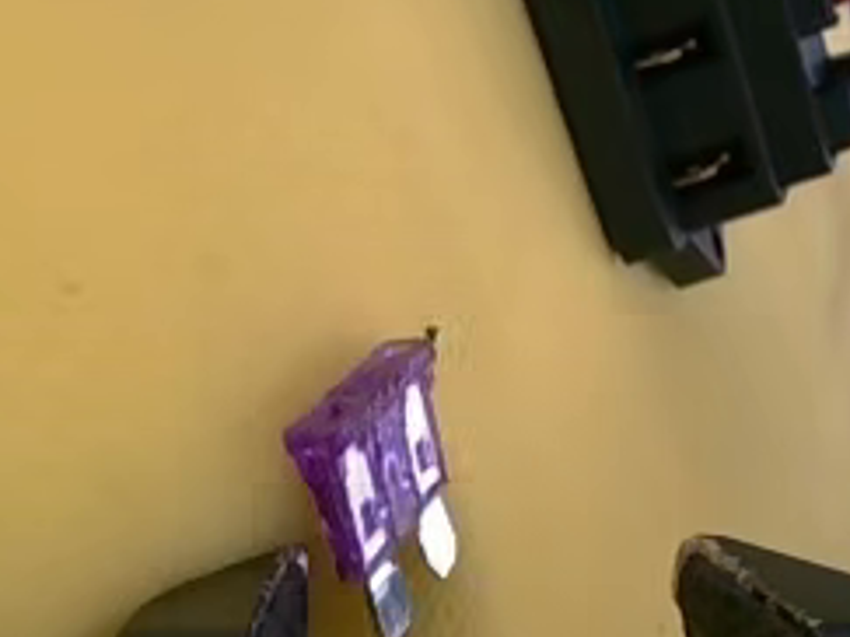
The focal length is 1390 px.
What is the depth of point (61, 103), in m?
0.091
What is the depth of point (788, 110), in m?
0.171
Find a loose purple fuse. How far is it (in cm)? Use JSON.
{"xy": [379, 456], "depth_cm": 10.7}
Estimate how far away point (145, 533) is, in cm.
9.0
